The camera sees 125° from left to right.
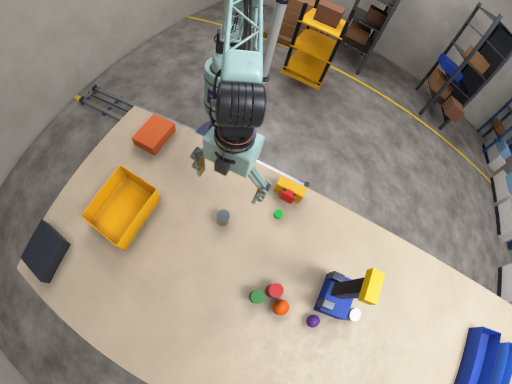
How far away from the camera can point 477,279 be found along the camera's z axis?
2040mm

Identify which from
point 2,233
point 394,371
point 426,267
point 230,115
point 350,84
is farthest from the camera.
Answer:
point 350,84

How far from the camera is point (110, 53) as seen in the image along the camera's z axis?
2353mm

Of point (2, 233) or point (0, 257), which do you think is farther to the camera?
point (2, 233)

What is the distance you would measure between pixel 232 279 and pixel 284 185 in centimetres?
44.9

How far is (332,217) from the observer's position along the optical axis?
41.93 inches

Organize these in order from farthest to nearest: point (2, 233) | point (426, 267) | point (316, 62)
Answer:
point (316, 62) → point (2, 233) → point (426, 267)

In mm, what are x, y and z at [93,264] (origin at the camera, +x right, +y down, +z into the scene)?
(-678, 302, 785)

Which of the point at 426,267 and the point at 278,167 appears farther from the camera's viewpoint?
the point at 278,167

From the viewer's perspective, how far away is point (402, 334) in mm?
855

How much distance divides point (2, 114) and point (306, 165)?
325.6 centimetres

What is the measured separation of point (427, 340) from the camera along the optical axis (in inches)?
33.36

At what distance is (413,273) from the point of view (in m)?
1.005

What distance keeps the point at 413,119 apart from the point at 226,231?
364.5 cm

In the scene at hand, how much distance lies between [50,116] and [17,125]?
18.92 inches

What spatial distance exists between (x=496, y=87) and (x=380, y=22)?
129.53 inches

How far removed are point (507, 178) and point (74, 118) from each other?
6.836m

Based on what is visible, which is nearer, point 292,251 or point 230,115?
point 230,115

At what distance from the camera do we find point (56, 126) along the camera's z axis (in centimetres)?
197.1

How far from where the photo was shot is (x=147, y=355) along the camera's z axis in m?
0.680

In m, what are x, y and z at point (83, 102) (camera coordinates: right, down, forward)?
(-2.062, -1.070, 2.138)

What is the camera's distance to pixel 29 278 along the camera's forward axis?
2.198 feet

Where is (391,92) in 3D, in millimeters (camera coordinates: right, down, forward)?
(2287, -1680, 3266)
